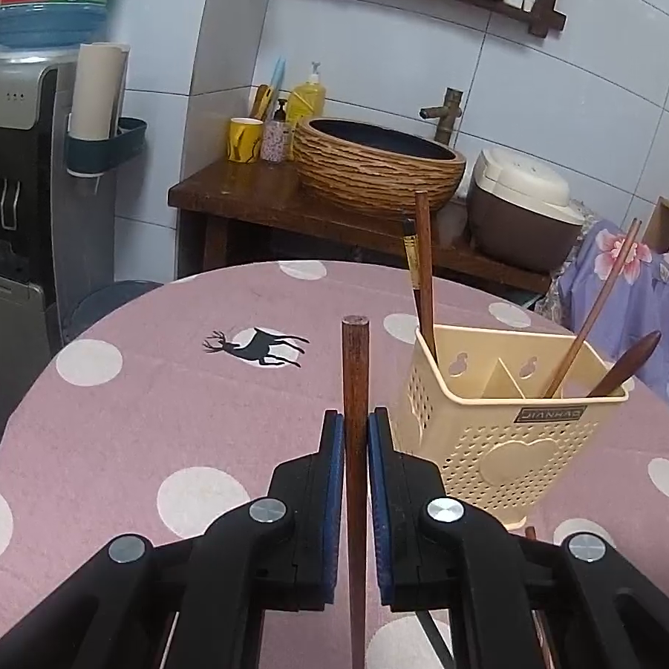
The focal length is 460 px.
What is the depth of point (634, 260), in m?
0.818
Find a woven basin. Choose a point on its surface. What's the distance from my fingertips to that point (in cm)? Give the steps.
Where the fingertips would meet: at (355, 425), depth ≈ 13.1 cm
Woven basin: at (369, 168), depth ≈ 82.8 cm
Ahead = object depth - fingertip depth = 82.8 - 13.1 = 69.7 cm
Right of the fingertips ≈ 2.5 cm
Down from the fingertips ≈ -29.3 cm
Distance = √(ahead² + right² + down²) = √(69.7² + 2.5² + (-29.3)²) = 75.6 cm
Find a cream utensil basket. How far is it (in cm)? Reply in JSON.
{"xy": [501, 450], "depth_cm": 26.0}
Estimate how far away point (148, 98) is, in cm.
80.8
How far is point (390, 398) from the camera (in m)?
0.456
